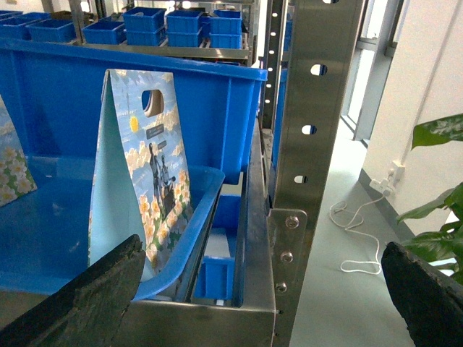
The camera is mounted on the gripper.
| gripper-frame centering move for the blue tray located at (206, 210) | left by 1.6 inches and down by 3.9 inches |
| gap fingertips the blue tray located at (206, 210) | 7.4 inches |
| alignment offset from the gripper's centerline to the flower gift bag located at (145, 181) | left by 3.1 inches and down by 1.5 inches |
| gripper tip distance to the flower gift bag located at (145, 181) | 5.5 inches |
